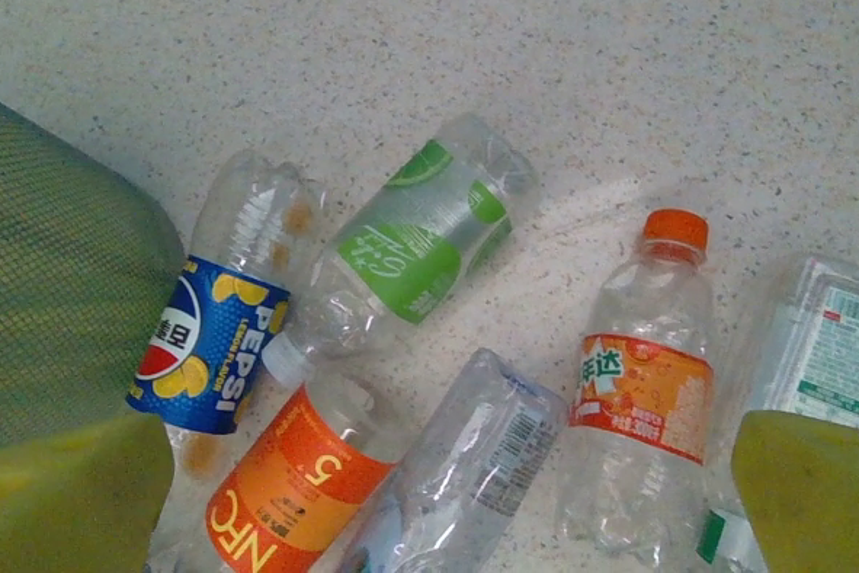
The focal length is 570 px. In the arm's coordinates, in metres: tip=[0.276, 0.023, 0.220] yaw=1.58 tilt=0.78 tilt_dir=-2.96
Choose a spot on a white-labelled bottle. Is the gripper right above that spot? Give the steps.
White-labelled bottle: pixel (832, 348)
Spot straight below the gripper: (512, 419)
Error right in the picture: about 0.126 m
Error up in the picture: about 0.025 m
Picture right, in the arm's axes = (cos(yaw), sin(yaw)) = (cos(1.58), sin(1.58)) = (-0.009, 1.000)
Picture up, in the arm's axes = (-sin(yaw), cos(yaw)) = (-1.000, -0.009)
Move = error right * picture right + error up * picture up = 0.126 * (-0.009, 1.000) + 0.025 * (-1.000, -0.009) = (-0.026, 0.126) m
New position = tip + move = (0.276, 0.023) + (-0.026, 0.126) = (0.250, 0.149) m
Distance to move = sqrt((-0.026)^2 + 0.126^2) = 0.129 m
Lined up (within 0.02 m)? 0.129 >= 0.02, so no
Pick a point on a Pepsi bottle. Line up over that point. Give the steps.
Pepsi bottle: pixel (221, 311)
Spot straight below the gripper: (512, 419)
Error right in the picture: about -0.138 m
Error up in the picture: about 0.050 m
Picture right, in the arm's axes = (cos(yaw), sin(yaw)) = (cos(1.58), sin(1.58)) = (-0.009, 1.000)
Picture up, in the arm's axes = (-sin(yaw), cos(yaw)) = (-1.000, -0.009)
Move = error right * picture right + error up * picture up = -0.138 * (-0.009, 1.000) + 0.050 * (-1.000, -0.009) = (-0.049, -0.138) m
New position = tip + move = (0.276, 0.023) + (-0.049, -0.138) = (0.227, -0.115) m
Distance to move = sqrt((-0.049)^2 + (-0.138)^2) = 0.146 m
Lined up before moving (within 0.02 m)? 0.146 >= 0.02, so no
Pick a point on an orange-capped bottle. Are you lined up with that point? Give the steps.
Orange-capped bottle: pixel (646, 384)
Spot straight below the gripper: (512, 419)
Error right in the picture: about 0.055 m
Error up in the picture: about 0.013 m
Picture right, in the arm's axes = (cos(yaw), sin(yaw)) = (cos(1.58), sin(1.58)) = (-0.009, 1.000)
Picture up, in the arm's axes = (-sin(yaw), cos(yaw)) = (-1.000, -0.009)
Move = error right * picture right + error up * picture up = 0.055 * (-0.009, 1.000) + 0.013 * (-1.000, -0.009) = (-0.013, 0.055) m
New position = tip + move = (0.276, 0.023) + (-0.013, 0.055) = (0.263, 0.078) m
Distance to move = sqrt((-0.013)^2 + 0.055^2) = 0.057 m
Lined up (within 0.02 m)? 0.057 >= 0.02, so no
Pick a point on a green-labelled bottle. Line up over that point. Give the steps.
Green-labelled bottle: pixel (417, 239)
Spot straight below the gripper: (512, 419)
Error right in the picture: about -0.040 m
Error up in the picture: about 0.080 m
Picture right, in the arm's axes = (cos(yaw), sin(yaw)) = (cos(1.58), sin(1.58)) = (-0.009, 1.000)
Picture up, in the arm's axes = (-sin(yaw), cos(yaw)) = (-1.000, -0.009)
Move = error right * picture right + error up * picture up = -0.040 * (-0.009, 1.000) + 0.080 * (-1.000, -0.009) = (-0.080, -0.041) m
New position = tip + move = (0.276, 0.023) + (-0.080, -0.041) = (0.196, -0.018) m
Distance to move = sqrt((-0.080)^2 + (-0.041)^2) = 0.090 m
Lined up before moving (within 0.02 m)? 0.090 >= 0.02, so no
